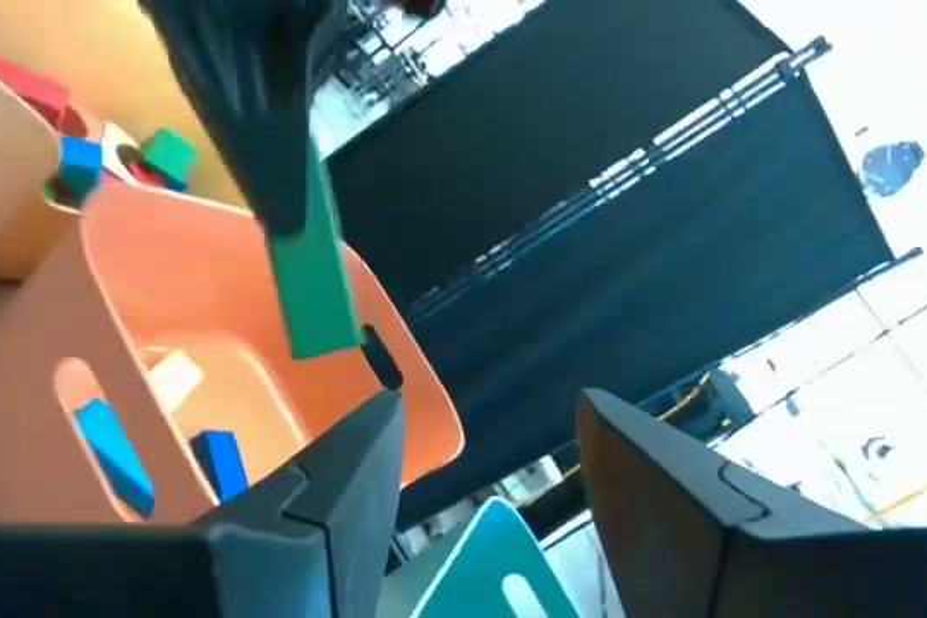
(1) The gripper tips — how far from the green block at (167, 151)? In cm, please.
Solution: 39.1 cm
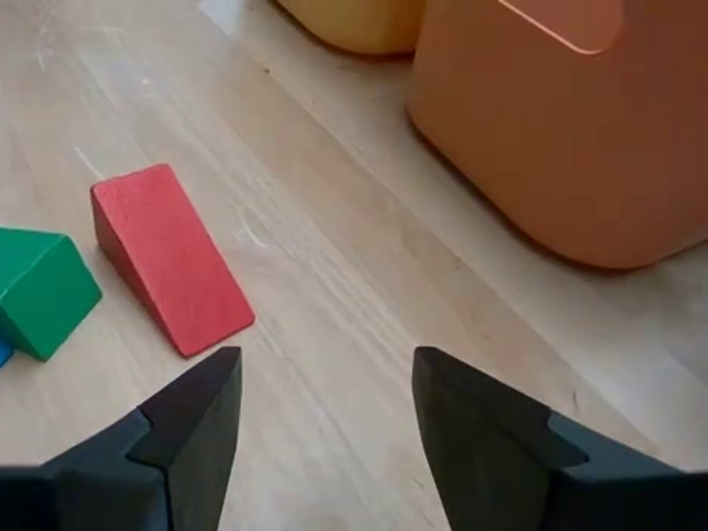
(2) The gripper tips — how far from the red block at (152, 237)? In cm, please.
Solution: 8.3 cm
